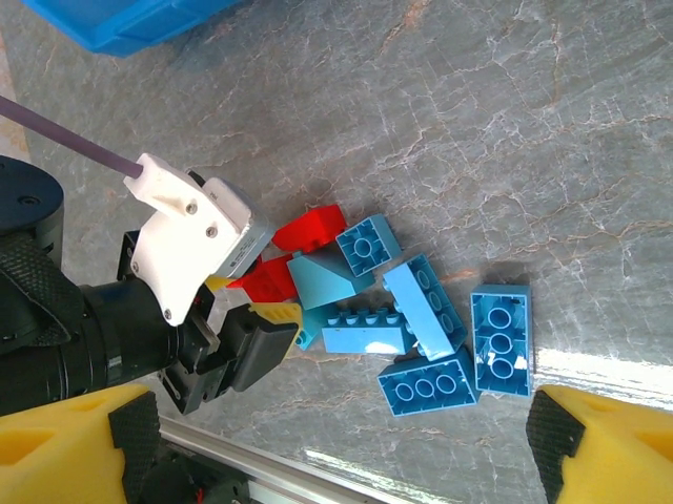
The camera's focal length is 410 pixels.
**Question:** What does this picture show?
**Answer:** It shows a robot gripper beside a small pile of blue and red toy building blocks on a grey stone-look surface.

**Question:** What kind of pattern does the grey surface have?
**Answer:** It has a stone-like pattern with thin, pale, crisscrossing veins.

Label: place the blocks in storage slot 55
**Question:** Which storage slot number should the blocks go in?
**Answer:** The blocks should go in storage slot 55.

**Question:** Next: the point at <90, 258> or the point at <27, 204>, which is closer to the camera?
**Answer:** The point at <27, 204>.

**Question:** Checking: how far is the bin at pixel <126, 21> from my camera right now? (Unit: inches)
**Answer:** 12.1 inches.

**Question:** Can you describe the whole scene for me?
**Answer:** Blue, teal and red toy blocks are clustered on a grey, veined surface, with a black and white robot gripper reaching in from the left. Part of a bright blue container shows at the top left, and yellow fingers with dark pads poke in at both bottom corners. A metallic strip runs along the lower edge of the surface.

